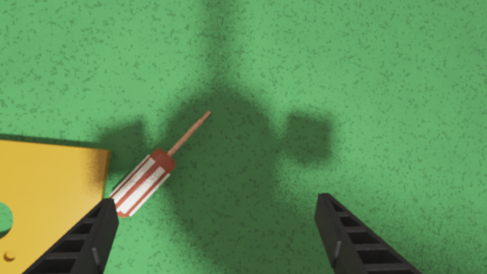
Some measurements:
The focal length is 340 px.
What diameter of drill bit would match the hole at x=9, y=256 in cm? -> 0.8 centimeters
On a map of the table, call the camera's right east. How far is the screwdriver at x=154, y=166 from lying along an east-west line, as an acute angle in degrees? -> 47°
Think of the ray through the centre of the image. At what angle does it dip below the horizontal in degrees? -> 78°
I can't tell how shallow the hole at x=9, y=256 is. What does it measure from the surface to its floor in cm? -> 0.4 centimeters
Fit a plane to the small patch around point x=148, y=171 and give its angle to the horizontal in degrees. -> 7°
